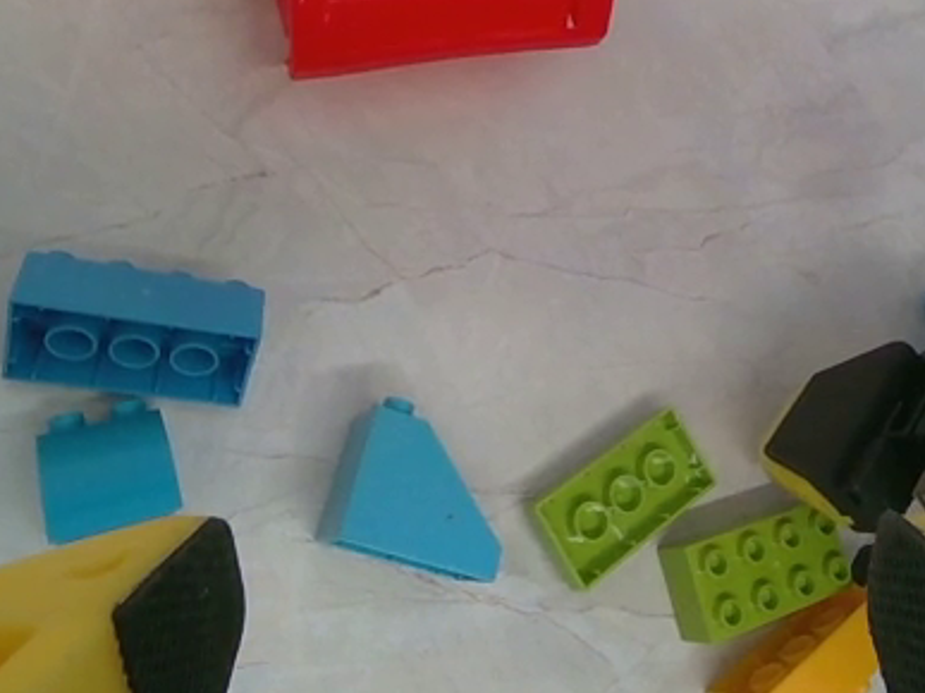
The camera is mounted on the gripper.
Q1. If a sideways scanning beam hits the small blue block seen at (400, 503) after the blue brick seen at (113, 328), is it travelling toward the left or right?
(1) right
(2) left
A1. (1)

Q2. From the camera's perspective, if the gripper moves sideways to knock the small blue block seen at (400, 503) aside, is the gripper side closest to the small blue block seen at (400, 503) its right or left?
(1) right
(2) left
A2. (2)

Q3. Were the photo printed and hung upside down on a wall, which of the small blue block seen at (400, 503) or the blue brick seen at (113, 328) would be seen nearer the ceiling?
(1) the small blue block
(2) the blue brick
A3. (1)

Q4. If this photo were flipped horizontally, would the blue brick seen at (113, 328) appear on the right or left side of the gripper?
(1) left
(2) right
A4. (2)

